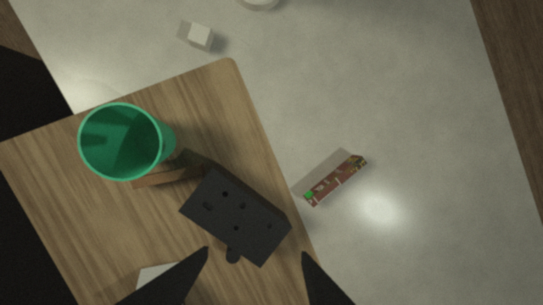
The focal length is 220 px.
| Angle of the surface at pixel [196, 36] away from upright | 89 deg |
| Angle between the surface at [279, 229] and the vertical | 90 deg |
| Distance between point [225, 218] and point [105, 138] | 18 centimeters |
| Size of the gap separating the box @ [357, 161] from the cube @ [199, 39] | 28 centimeters |
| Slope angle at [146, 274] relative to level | 52 deg |
